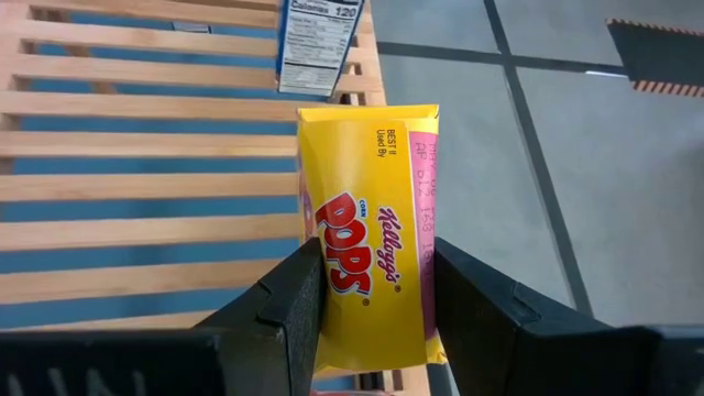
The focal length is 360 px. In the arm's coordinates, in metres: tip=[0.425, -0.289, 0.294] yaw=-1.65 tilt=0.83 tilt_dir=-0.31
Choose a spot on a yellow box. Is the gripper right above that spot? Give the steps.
Yellow box: at (367, 198)
Going straight down, the gripper lands at: (384, 257)
Offset right in the picture ≈ -0.012 m
Offset up in the picture ≈ 0.009 m
Picture right, in the arm's axes = (cos(yaw), sin(yaw)) = (cos(-1.65), sin(-1.65)) = (-0.079, -0.997)
Picture up, in the arm's axes = (-sin(yaw), cos(yaw)) = (0.997, -0.079)
Move = offset right × picture right + offset up × picture up = -0.012 × (-0.079, -0.997) + 0.009 × (0.997, -0.079) = (0.010, 0.011) m
Goal = tip + move = (0.425, -0.289) + (0.010, 0.011) = (0.435, -0.278) m
Distance to move = √(0.010² + 0.011²) = 0.015 m
Lined up (within 0.02 m)? 0.015 < 0.02, so yes
